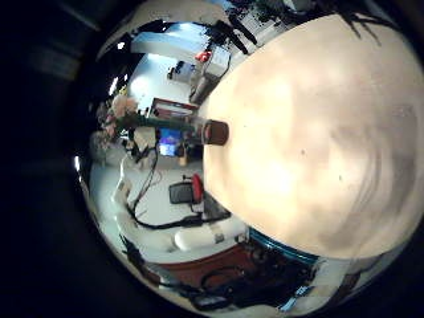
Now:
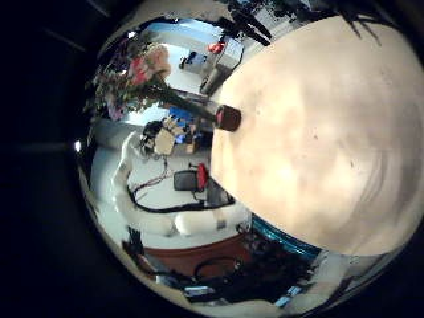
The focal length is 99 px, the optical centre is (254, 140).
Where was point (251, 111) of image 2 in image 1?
[239, 124]
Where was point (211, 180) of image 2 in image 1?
[206, 193]
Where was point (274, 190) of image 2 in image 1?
[270, 201]
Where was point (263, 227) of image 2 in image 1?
[260, 237]
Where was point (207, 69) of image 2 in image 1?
[195, 78]
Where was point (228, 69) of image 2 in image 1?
[216, 77]
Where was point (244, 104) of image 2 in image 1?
[232, 115]
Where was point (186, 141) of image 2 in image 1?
[177, 154]
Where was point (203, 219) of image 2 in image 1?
[201, 234]
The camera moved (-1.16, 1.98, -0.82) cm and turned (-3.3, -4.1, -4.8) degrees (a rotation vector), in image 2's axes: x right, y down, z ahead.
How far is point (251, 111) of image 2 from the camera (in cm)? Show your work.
In image 1: (239, 124)
Lens distortion: small
Without the rotation = (239, 124) rotated by (3.3, 4.1, 4.8) degrees = (248, 117)
Parallax in y = 117 - 111 = 6 px, too small to triangulate
Estimated depth ≈ 40.9 cm
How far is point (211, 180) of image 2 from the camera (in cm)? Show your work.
In image 1: (206, 193)
Lens distortion: too large to triangulate
Estimated depth ≈ 189.7 cm
